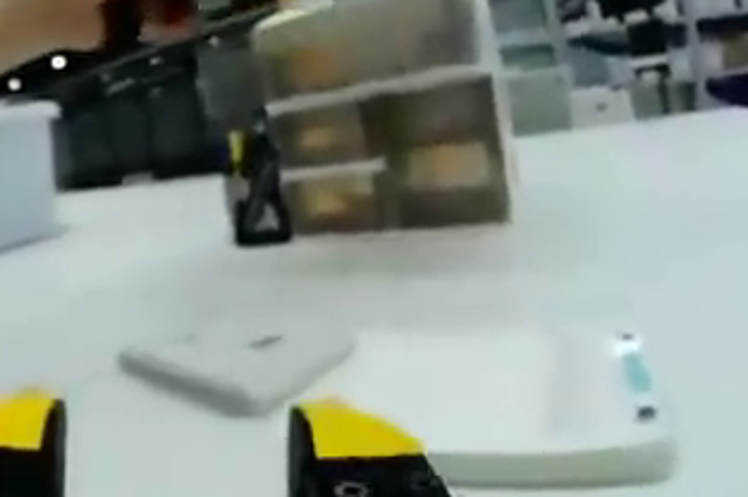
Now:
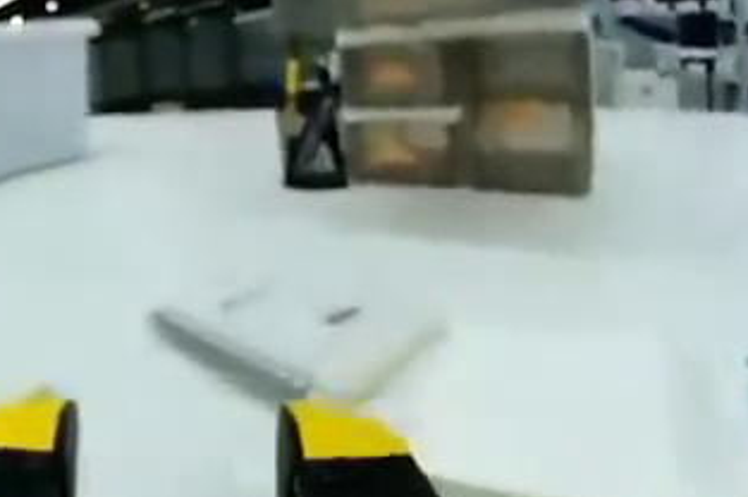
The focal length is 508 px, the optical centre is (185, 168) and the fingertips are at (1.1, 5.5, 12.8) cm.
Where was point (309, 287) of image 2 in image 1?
[257, 326]
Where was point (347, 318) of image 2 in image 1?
[272, 344]
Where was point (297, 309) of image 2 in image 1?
[239, 340]
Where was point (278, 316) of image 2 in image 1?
[223, 347]
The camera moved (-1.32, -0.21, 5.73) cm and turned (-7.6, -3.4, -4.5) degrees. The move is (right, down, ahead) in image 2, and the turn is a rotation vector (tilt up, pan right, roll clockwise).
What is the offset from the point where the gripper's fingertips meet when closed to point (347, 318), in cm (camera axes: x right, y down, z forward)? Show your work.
Match in image 1: (272, 344)
Lens distortion: too large to triangulate
Depth by eye ~ 20.7 cm
Right of the camera ~ 7.1 cm
Down from the camera ~ 6.6 cm
From the fingertips = (right, down, depth) - fingertips = (7.1, 6.6, 20.7) - (1.1, 5.5, 12.8) = (6.0, 1.1, 7.9) cm
Between the fingers? no
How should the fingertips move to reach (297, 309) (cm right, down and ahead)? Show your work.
Match in image 1: (239, 340)
Lens distortion: too large to triangulate
Depth by eye ~ 22.3 cm
Right of the camera ~ 5.1 cm
Down from the camera ~ 6.5 cm
From the fingertips = (right, down, depth) - fingertips = (5.1, 6.5, 22.3) - (1.1, 5.5, 12.8) = (4.0, 1.0, 9.5) cm
Between the fingers? no
